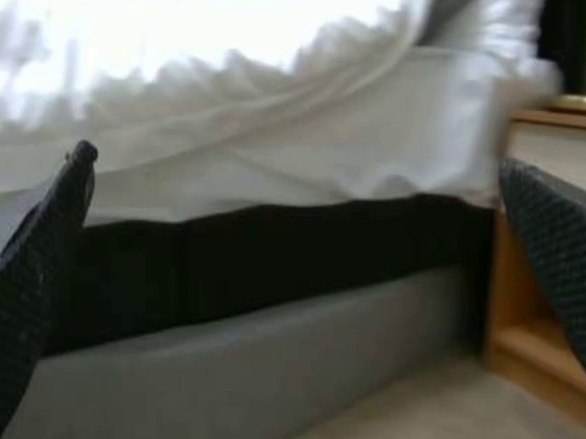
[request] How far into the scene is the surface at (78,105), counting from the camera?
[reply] 50.4 cm from the camera.
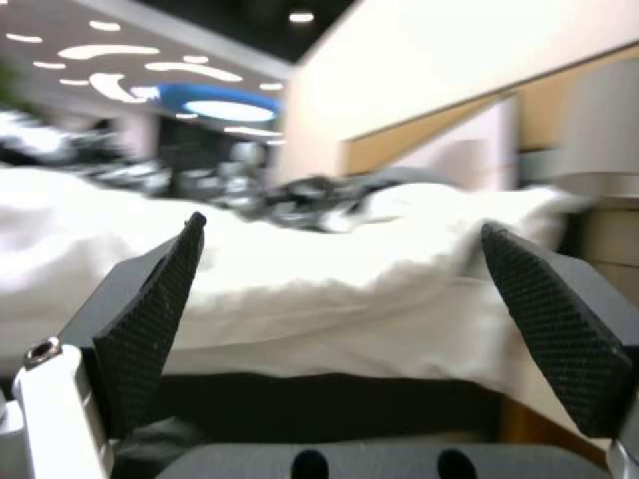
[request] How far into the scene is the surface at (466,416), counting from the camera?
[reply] 89.6 cm from the camera.
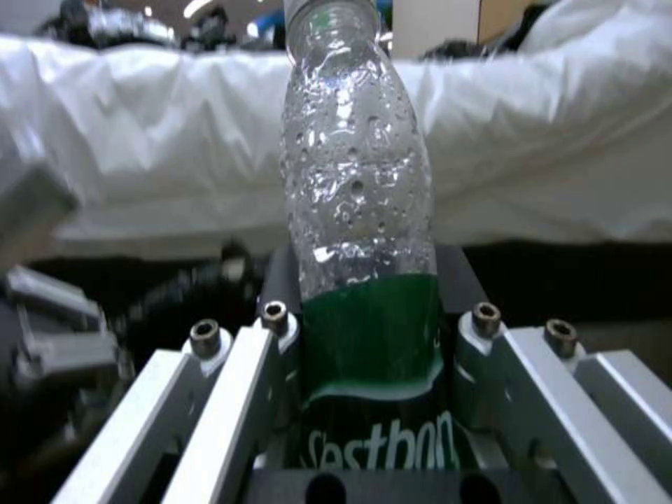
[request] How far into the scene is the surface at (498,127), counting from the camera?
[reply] 48.7 cm from the camera.
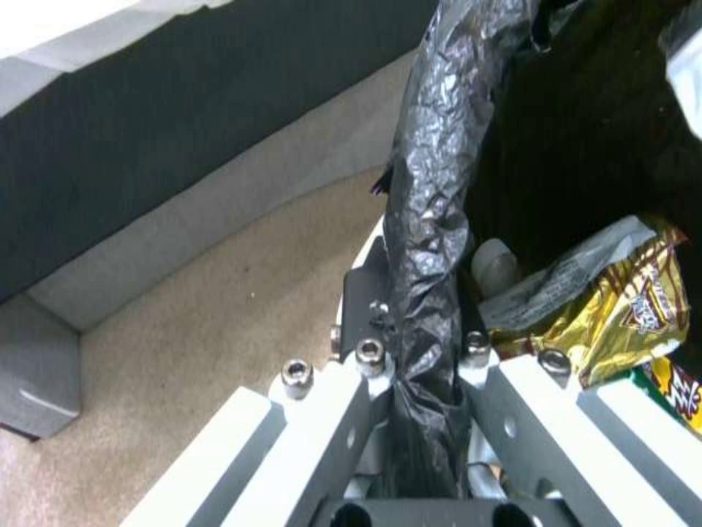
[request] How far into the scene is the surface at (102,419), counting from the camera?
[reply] 51.8 cm from the camera.
